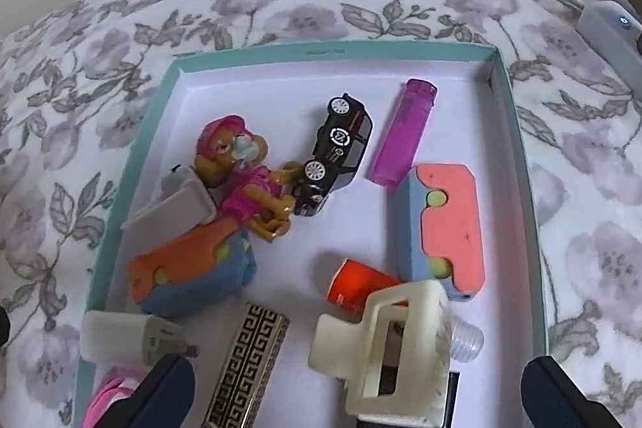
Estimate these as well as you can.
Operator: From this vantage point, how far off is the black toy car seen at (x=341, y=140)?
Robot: 20 cm
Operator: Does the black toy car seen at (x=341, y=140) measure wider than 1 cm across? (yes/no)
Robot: yes
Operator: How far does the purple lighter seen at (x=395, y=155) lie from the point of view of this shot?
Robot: 22 cm
